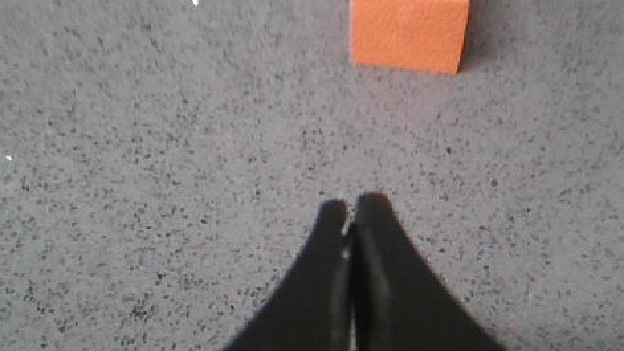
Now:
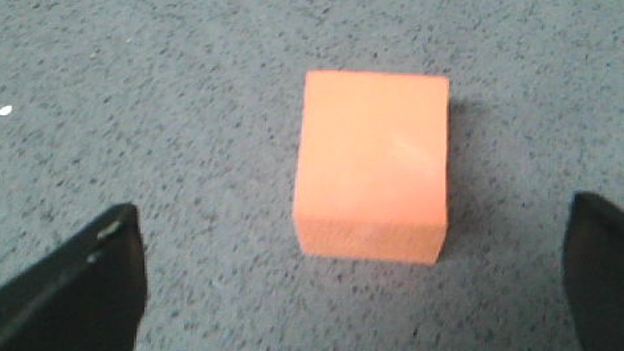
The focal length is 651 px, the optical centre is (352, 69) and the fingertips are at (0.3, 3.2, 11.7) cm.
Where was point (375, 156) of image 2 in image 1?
out of view
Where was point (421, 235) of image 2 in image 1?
[449, 17]
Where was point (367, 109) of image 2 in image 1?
out of view
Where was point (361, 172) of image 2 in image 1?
out of view
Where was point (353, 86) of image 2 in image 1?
out of view
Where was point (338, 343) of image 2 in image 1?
[376, 118]
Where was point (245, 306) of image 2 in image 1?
[302, 91]
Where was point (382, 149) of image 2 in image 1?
out of view
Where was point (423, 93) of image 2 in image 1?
out of view
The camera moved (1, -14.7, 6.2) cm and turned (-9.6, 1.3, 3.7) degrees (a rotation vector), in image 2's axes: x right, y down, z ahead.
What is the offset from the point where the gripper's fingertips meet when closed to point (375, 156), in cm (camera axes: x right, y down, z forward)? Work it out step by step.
In image 1: out of view, so can't triangulate
Estimated depth ≈ 25.5 cm
Right of the camera = (x - centre x) × depth / focal length = (375 - 352) × 25.5 / 651 = 0.9 cm
Down from the camera = (y - centre y) × depth / focal length = (156 - 69) × 25.5 / 651 = 3.4 cm
Offset = (right, down, depth) - fingertips = (0.9, 3.4, 25.5) - (0.3, 3.2, 11.7) = (0.6, 0.2, 13.8) cm
Between the fingers? no
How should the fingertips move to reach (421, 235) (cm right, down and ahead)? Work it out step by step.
In image 1: (449, 17)
Lens distortion: small
With the camera's turn undone = (449, 17) rotated by (9.6, -1.3, -3.7) degrees = (429, -101)
Disparity in y = -101 - 235 = -336 px
Pixels from centre = -101 - 69 = -170 px
Depth = (focal length × move down - pixels from centre × move ahead) / disparity = (651 × (-14.7) - (-170) × 6.2) / (-336) = (-9569.7 - (-1054)) / (-336) = -8515.7 / (-336) = 25.3 cm
Right of the camera = (x - centre x) × depth / focal length = (421 - 352) × 25.3 / 651 = 2.7 cm
Down from the camera = (y - centre y) × depth / focal length = (235 - 69) × 25.3 / 651 = 6.5 cm
Offset = (right, down, depth) - fingertips = (2.7, 6.5, 25.3) - (0.3, 3.2, 11.7) = (2.4, 3.3, 13.6) cm
Between the fingers? no
